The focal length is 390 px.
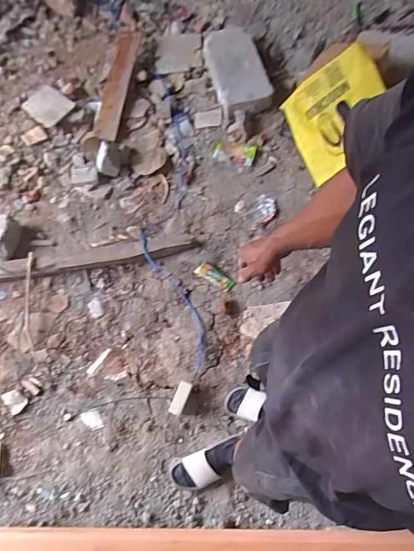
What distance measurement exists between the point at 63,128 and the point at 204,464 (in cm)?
141.2

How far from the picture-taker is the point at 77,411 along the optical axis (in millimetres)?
1244

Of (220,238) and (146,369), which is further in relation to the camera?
(220,238)

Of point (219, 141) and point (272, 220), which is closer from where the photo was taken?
point (272, 220)

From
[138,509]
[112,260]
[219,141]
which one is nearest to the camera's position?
[138,509]

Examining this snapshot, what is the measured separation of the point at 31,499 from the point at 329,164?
1.586 m

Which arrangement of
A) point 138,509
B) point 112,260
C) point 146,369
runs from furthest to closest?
point 112,260 → point 146,369 → point 138,509

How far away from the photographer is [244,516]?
109.6 cm

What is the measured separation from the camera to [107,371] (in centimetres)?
129.4

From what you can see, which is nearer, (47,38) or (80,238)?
(80,238)

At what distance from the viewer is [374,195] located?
0.288m

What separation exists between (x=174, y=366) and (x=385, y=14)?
1.793 metres

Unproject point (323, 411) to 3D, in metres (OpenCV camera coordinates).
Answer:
(0.108, 0.129, 0.349)

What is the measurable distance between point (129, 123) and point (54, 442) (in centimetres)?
129.6

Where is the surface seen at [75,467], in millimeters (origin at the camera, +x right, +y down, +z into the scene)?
(-433, 632, 1171)

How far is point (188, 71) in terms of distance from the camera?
1.842 m

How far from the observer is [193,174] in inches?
65.10

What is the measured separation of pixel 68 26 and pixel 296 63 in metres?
1.018

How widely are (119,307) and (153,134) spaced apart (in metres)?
0.763

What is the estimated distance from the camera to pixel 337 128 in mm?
1577

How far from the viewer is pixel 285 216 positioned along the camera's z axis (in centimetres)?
156.3

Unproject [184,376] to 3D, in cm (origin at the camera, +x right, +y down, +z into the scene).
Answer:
(-7.9, 35.0, 127.7)

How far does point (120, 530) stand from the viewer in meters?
1.031
